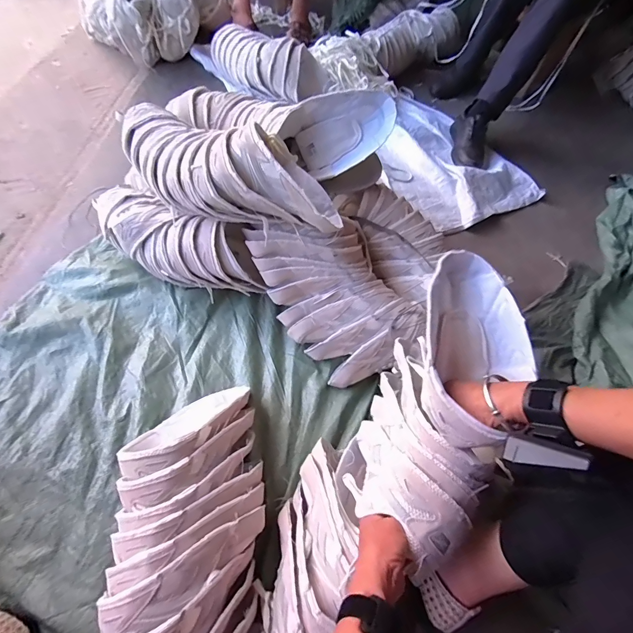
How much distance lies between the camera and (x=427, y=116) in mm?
1329

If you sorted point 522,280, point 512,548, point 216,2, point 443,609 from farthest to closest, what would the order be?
1. point 216,2
2. point 522,280
3. point 443,609
4. point 512,548

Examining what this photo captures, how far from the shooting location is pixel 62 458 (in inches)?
24.63

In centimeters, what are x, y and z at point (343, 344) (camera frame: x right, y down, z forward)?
(5.3, 5.5, 71.9)

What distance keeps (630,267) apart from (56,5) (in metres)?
2.349

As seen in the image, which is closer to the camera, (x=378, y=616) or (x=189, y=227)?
(x=378, y=616)

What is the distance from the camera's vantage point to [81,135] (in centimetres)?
114.3

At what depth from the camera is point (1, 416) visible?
65.0cm

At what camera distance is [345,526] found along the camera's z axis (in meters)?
0.491

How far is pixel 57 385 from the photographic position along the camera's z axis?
0.694m

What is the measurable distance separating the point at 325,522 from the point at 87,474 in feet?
1.365

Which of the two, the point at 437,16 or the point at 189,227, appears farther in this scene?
the point at 437,16

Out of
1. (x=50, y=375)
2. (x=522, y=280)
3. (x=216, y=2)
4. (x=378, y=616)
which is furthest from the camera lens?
(x=216, y=2)

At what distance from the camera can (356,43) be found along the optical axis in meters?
1.276

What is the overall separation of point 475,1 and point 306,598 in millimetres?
1975

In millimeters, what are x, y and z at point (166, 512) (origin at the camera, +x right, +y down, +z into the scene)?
(-199, 260, 484)

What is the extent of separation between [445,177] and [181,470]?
42.96 inches

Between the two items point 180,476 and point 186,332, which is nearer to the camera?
point 180,476

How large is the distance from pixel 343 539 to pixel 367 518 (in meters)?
0.067

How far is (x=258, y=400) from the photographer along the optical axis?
0.718m

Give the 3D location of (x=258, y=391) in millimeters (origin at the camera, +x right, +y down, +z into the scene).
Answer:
(-116, 148, 726)

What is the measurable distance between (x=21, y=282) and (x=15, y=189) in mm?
332

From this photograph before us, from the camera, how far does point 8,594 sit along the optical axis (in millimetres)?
517
